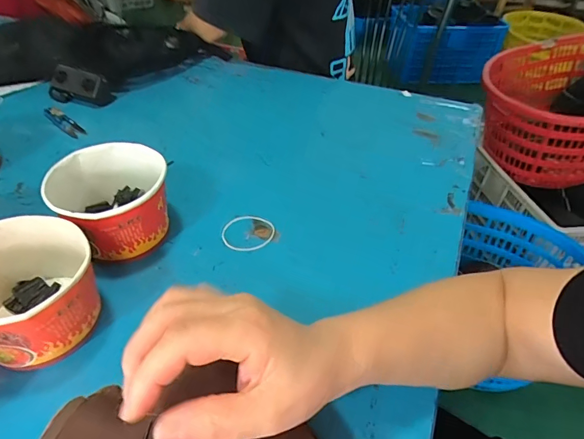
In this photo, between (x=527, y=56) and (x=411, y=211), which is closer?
(x=411, y=211)

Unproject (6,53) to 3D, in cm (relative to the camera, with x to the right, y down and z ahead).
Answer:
(-50.4, -29.2, 72.0)

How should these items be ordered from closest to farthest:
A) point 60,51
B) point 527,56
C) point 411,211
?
1. point 411,211
2. point 60,51
3. point 527,56

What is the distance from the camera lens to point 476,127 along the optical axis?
0.653 meters

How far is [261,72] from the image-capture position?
79.5 centimetres

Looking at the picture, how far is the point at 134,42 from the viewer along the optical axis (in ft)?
2.713

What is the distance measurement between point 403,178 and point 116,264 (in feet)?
1.241

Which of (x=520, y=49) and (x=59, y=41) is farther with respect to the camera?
(x=520, y=49)

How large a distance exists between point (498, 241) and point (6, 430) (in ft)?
3.966

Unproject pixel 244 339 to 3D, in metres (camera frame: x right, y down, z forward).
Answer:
(-0.025, 0.061, 0.209)

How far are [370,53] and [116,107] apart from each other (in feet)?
5.326

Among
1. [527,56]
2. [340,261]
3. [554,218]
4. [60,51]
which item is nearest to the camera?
[340,261]

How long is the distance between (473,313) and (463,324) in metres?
0.013

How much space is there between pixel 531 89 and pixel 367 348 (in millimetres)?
1403

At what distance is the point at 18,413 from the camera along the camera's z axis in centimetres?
32.6

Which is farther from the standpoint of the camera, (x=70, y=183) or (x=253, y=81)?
(x=253, y=81)

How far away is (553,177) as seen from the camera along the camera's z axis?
121.9cm

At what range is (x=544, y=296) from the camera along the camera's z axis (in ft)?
0.979

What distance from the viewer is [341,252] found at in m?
0.454

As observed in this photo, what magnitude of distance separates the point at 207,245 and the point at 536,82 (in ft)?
4.359

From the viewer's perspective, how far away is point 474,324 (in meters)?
0.304

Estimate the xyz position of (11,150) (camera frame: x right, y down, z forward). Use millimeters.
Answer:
(-404, -99, 588)

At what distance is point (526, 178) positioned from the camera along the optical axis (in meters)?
1.260
